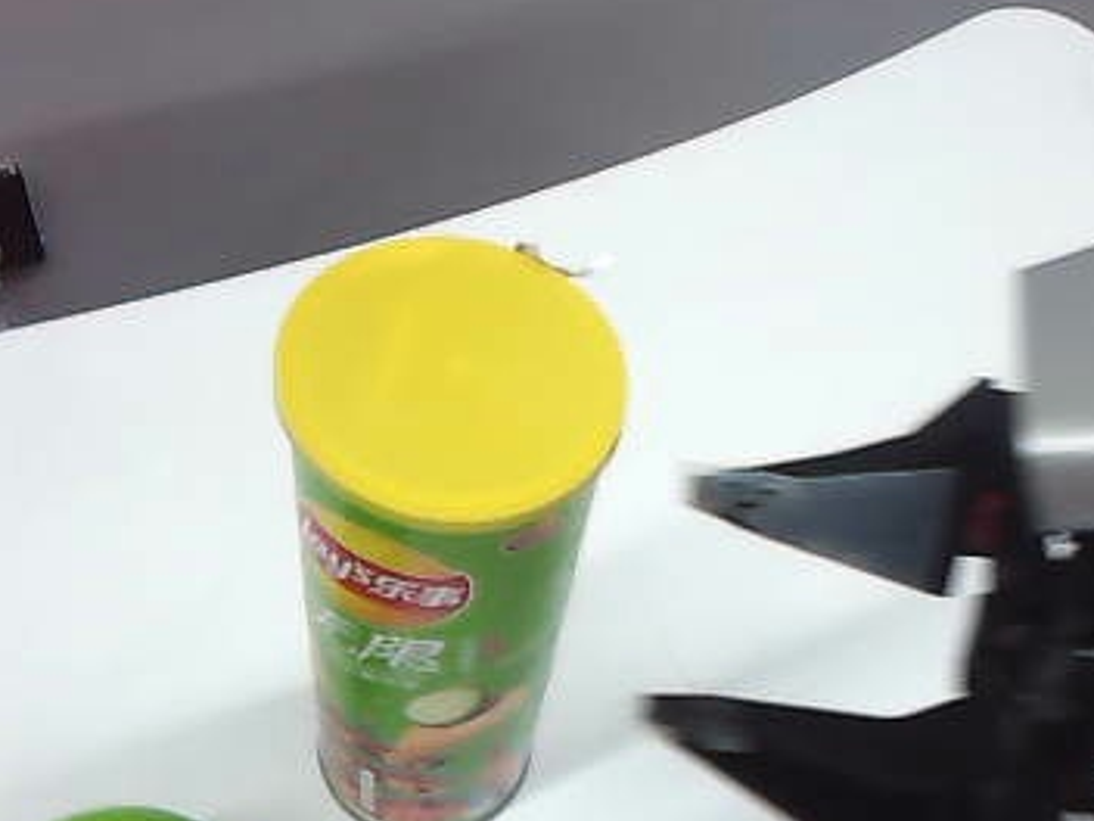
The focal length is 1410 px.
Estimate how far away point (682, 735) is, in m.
0.312
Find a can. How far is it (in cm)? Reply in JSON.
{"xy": [445, 555], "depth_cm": 29.3}
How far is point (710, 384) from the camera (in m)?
0.564
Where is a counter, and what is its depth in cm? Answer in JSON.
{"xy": [905, 213], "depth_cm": 63.7}
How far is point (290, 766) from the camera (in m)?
0.451
